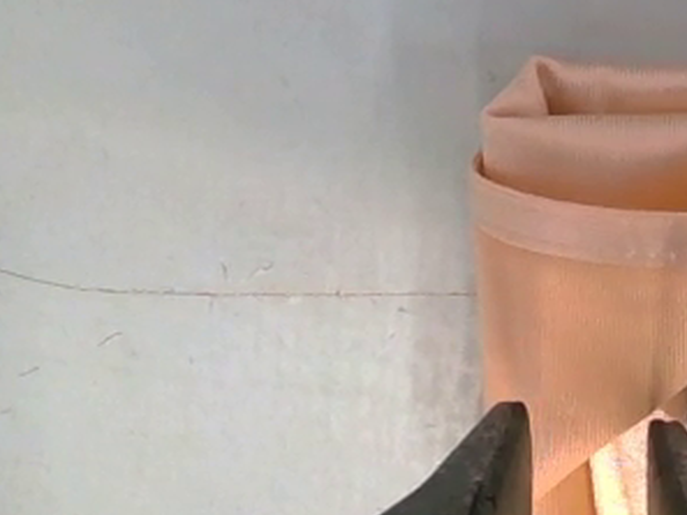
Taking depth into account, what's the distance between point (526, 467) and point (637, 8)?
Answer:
Looks like 7.2 centimeters.
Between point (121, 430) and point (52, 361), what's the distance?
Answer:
roughly 1.8 centimeters
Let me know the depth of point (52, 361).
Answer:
Around 19.5 centimeters.
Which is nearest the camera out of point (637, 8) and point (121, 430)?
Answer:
Point (637, 8), I think.
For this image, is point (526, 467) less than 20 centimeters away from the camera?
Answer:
yes
